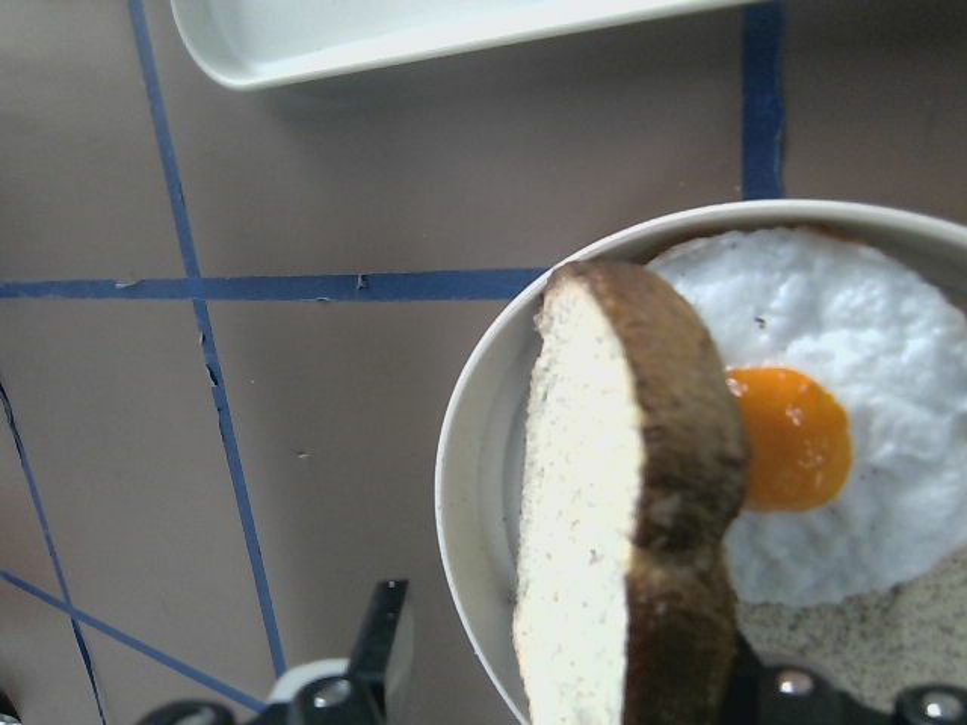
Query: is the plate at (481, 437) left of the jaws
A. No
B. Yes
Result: B.
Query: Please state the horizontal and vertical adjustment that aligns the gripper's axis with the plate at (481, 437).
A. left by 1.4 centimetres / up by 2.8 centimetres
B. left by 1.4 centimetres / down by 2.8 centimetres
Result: A.
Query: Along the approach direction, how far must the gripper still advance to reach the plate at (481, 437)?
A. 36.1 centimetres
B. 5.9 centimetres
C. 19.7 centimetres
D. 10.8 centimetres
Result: B.
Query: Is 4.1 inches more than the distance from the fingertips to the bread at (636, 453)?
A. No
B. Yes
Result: B.
